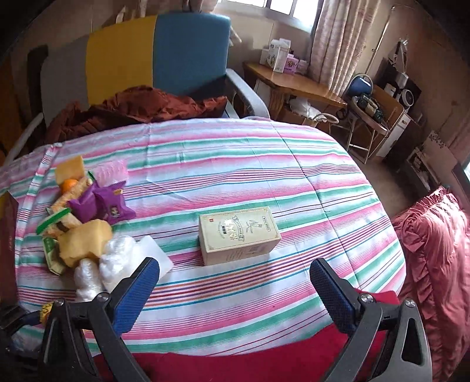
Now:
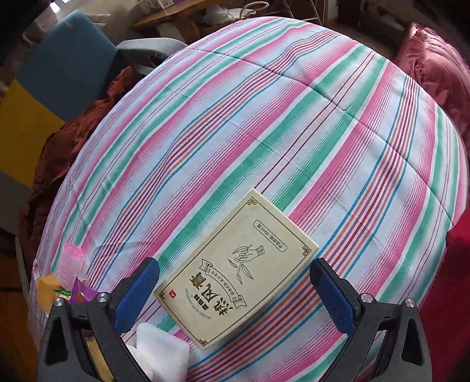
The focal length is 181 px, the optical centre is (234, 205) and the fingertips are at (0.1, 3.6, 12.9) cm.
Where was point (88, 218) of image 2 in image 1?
[151, 162]
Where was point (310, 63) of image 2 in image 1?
[325, 180]
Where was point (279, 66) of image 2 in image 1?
[308, 172]
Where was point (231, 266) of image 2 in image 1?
[246, 224]
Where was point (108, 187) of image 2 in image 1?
[181, 159]
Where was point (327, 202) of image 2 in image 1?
[290, 241]
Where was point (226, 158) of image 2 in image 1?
[255, 195]
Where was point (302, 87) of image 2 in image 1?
[311, 189]
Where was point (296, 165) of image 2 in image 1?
[285, 218]
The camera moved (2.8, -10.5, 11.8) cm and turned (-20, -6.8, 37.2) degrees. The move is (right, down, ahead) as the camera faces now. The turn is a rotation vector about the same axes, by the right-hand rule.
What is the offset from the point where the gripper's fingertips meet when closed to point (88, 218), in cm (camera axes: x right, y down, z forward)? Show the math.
Same point in image 1: (151, 162)
Lens distortion: significant, but it mostly cancels in the depth
With the camera's turn undone = (151, 162) rotated by (20, 6.8, -37.2) degrees = (139, 155)
Disparity in y = 155 - 218 = -63 px
Pixels from centre = 155 - 205 = -50 px
Depth = (focal length × move down - pixels from centre × move ahead) / disparity = (181 × (-10.5) - (-50) × 11.8) / (-63) = (-1900.5 - (-590)) / (-63) = -1310.5 / (-63) = 20.8 cm
Right of the camera ≈ -22.1 cm
Down from the camera ≈ 1.9 cm
From the fingertips = (right, down, depth) - fingertips = (-22.1, 1.9, 20.8) - (0.1, 3.6, 12.9) = (-22.2, -1.7, 7.9) cm
Would closing now pinch that exact spot? no
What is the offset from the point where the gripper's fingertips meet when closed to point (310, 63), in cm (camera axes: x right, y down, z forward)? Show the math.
Same point in image 1: (325, 180)
Lens distortion: too large to triangulate
Depth by eye ≈ 17.5 cm
Right of the camera ≈ 10.5 cm
Down from the camera ≈ -19.6 cm
From the fingertips = (right, down, depth) - fingertips = (10.5, -19.6, 17.5) - (0.1, 3.6, 12.9) = (10.4, -23.2, 4.6) cm
Would closing now pinch that exact spot? no
